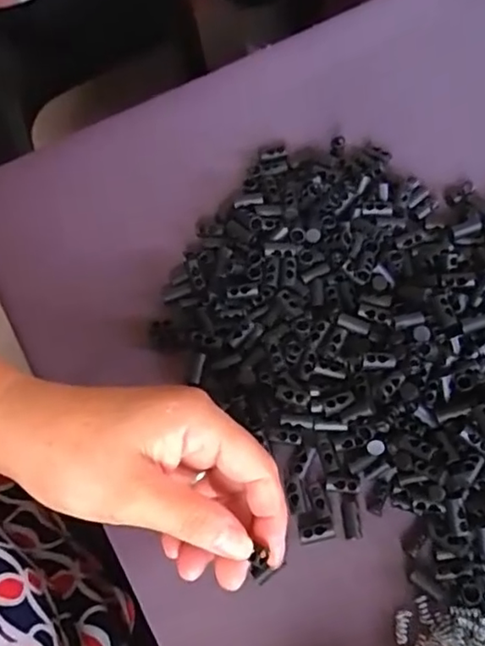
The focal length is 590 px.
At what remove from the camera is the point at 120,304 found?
1.138 feet

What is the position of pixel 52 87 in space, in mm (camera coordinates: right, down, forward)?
(-243, -301, 792)

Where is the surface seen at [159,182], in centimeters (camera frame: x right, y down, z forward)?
(-5.2, -8.9, 38.7)

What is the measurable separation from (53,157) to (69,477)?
0.798 ft

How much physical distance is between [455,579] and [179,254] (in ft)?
0.771

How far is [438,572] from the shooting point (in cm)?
28.4

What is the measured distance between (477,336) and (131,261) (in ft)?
0.668

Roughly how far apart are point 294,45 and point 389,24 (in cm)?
7.5

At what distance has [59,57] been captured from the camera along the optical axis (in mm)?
759

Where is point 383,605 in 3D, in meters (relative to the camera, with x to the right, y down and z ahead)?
(0.070, 0.140, 0.283)

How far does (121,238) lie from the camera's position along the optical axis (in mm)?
368

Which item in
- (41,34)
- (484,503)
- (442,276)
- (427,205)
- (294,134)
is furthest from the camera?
(41,34)

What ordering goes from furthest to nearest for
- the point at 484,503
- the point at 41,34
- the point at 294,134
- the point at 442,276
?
1. the point at 41,34
2. the point at 294,134
3. the point at 442,276
4. the point at 484,503

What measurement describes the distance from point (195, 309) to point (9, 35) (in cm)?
56.8

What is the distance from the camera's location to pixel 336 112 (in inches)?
17.15

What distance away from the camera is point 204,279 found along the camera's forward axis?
351 millimetres

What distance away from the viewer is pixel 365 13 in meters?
0.442

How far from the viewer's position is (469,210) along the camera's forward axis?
1.186 feet

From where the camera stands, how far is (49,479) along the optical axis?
0.245m

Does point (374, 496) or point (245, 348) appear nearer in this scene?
point (374, 496)

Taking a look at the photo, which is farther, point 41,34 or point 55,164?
point 41,34

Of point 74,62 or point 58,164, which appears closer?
point 58,164

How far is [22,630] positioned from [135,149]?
0.954 ft
